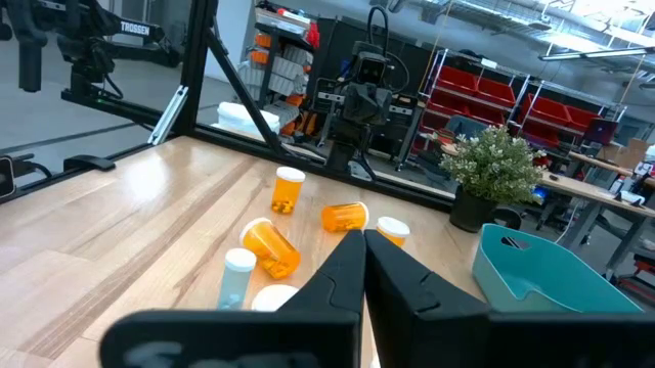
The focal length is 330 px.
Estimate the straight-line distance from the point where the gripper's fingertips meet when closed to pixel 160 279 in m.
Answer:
0.28

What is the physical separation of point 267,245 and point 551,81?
18.380 feet

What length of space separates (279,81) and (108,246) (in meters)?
2.56

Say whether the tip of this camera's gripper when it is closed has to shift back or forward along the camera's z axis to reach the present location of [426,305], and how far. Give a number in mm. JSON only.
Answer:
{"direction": "back", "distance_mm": 50}

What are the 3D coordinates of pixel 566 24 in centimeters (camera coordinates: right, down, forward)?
(312.9, -213.3, 429.1)

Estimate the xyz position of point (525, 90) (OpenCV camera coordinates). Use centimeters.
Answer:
(267.6, -130.0, 444.5)

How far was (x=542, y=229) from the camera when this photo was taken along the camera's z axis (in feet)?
12.12

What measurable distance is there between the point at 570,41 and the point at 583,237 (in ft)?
9.41

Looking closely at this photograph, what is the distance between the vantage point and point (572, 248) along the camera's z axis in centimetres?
307.2

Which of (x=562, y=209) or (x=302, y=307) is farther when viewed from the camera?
(x=562, y=209)

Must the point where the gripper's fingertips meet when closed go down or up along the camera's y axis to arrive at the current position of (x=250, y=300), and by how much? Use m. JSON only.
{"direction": "down", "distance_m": 0.096}

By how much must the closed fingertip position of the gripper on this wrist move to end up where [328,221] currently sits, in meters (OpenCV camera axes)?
(-0.011, 0.037, 0.407)

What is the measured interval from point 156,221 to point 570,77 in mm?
5775

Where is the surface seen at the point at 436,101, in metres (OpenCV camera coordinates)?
(1.485, -1.161, 4.527)

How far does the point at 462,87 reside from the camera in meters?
4.43

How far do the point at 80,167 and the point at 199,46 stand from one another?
0.34m

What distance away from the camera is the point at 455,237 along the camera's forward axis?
2.111 feet

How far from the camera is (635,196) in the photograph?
257.4cm

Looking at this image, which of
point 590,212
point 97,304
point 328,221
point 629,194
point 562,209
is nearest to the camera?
point 97,304

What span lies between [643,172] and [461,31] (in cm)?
309.0

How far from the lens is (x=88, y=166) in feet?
1.58

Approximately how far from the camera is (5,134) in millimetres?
2075

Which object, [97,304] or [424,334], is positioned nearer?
[424,334]

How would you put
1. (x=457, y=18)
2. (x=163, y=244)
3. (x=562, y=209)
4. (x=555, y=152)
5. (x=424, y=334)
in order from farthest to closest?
(x=457, y=18), (x=555, y=152), (x=562, y=209), (x=163, y=244), (x=424, y=334)

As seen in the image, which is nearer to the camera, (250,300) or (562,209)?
(250,300)

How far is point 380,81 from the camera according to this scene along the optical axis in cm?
58.6

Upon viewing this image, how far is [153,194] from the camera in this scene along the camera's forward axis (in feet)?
1.53
